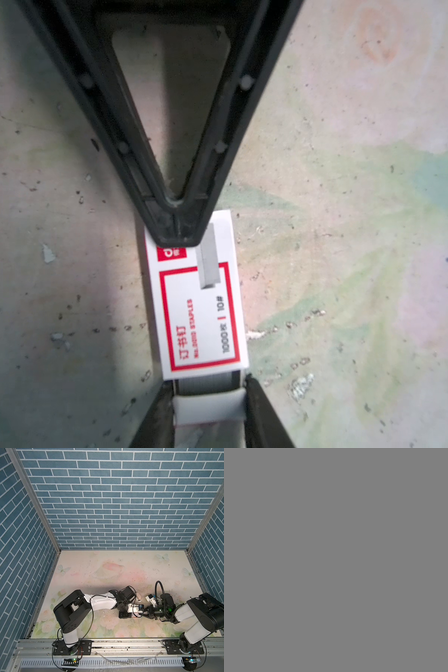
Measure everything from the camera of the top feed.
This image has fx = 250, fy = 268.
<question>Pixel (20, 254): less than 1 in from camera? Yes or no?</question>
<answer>No</answer>
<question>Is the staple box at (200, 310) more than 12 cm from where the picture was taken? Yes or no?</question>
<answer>No</answer>
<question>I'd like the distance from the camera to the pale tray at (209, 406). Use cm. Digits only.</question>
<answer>8.2</answer>
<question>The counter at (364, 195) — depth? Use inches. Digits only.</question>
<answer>4.2</answer>
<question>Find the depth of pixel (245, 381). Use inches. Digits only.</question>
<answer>3.4</answer>
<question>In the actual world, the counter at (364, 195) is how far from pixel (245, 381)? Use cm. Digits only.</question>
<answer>8.2</answer>
